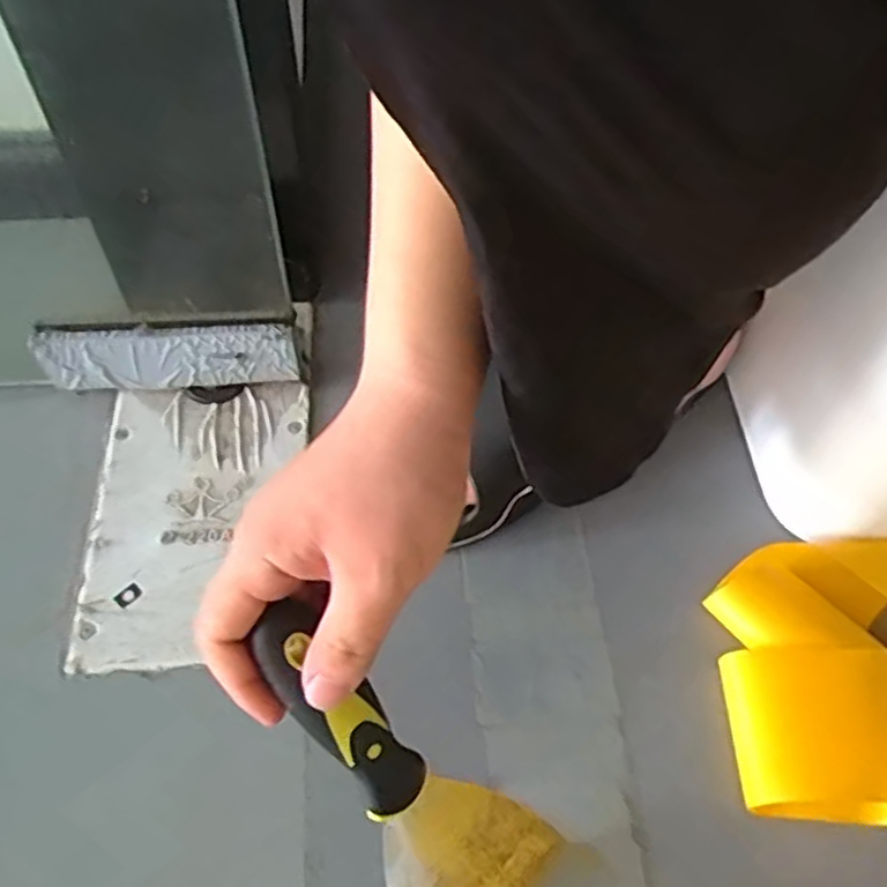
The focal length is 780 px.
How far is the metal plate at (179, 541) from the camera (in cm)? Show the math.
Edges: (303, 383), (67, 673)
Actual size ≈ 22.7 cm
Apparent size = √((303 − 67)² + (673 − 383)²) = 374 px
Depth = focal length × actual size / apparent size = 780 × 22.7 / 374 = 47.3 cm
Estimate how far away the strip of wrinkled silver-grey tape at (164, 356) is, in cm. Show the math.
Edges: (35, 361), (299, 352)
Actual size ≈ 16.9 cm
Apparent size = √((299 − 35)² + (361 − 352)²) = 264 px
Depth = focal length × actual size / apparent size = 780 × 16.9 / 264 = 49.9 cm
